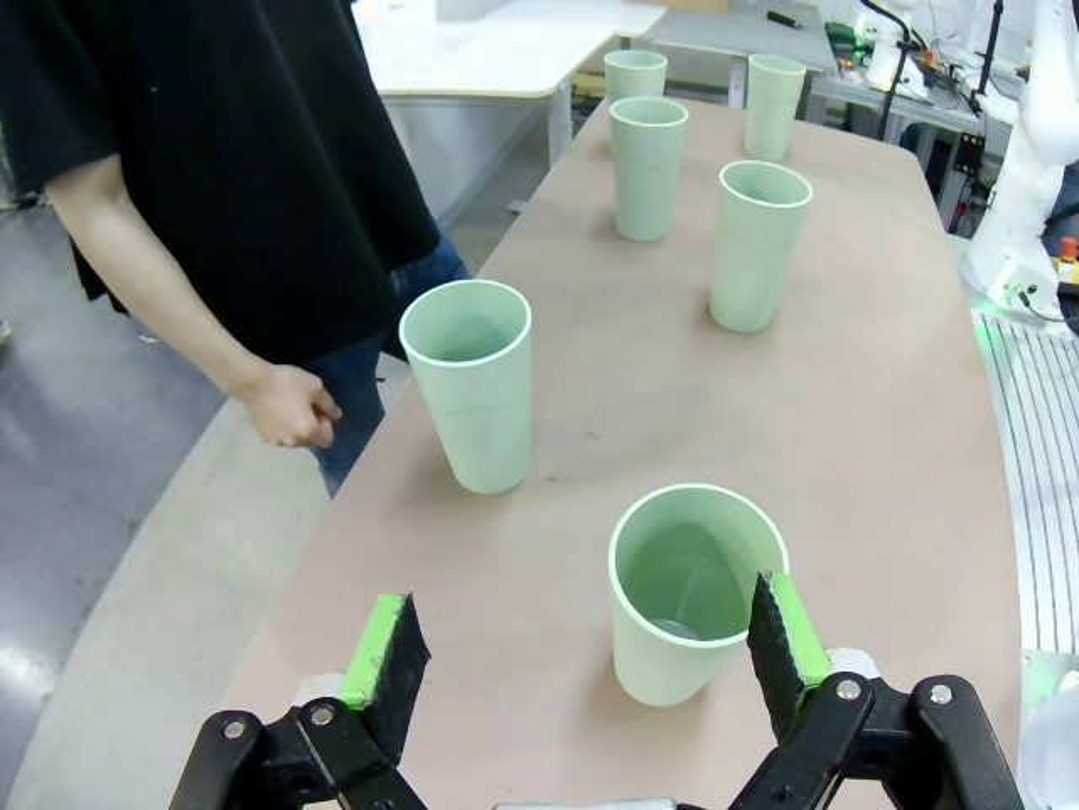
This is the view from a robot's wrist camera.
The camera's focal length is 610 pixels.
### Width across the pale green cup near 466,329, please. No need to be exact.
About 8 centimeters.

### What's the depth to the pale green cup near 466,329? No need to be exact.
About 44 centimeters.

